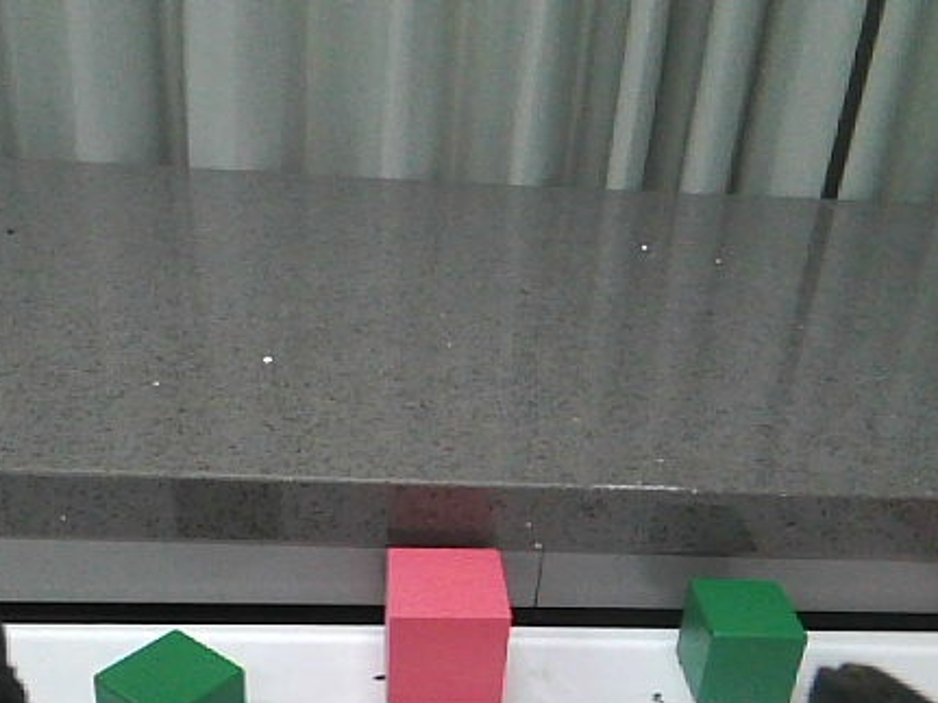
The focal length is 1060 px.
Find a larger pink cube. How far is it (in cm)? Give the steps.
Pixel: (449, 599)
Edge pixels: (388, 630), (508, 630)
Size in pixels = 508 − 388 = 120 px
Actual size ≈ 5.7 cm
Distance = focal length × actual size / size in pixels = 1060 × 5.7 / 120 = 50.4 cm
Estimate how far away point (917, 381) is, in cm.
71.1
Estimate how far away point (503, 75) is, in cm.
107.8
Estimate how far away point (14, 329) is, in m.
0.691
